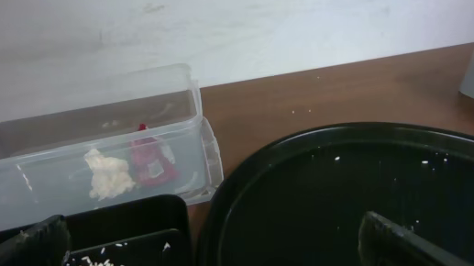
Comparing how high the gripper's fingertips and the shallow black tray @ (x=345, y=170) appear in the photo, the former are lower.
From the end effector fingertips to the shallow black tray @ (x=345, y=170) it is 11.6 inches.
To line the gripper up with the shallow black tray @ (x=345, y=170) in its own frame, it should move 5.9 inches right and 5.1 inches down.
